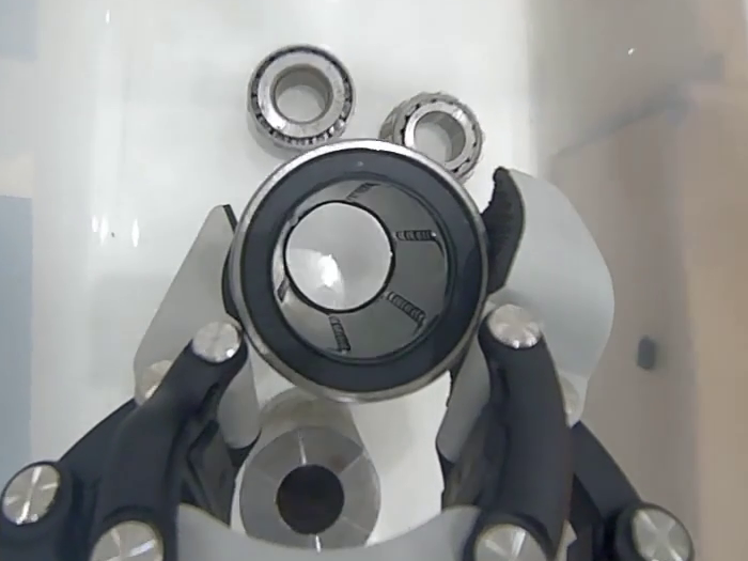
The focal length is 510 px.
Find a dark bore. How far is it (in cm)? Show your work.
Position in the image: (311, 491)
Edge pixels: (286, 523), (335, 474)
Apparent span = sqrt((335 - 286)**2 + (523 - 474)**2) = 69 px
Real span ~ 1.8 cm
Depth = focal length * real span / apparent span = 510 * 1.8 / 69 = 13.3 cm
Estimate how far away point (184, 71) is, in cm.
19.8
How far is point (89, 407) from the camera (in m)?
0.180
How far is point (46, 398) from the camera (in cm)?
17.9
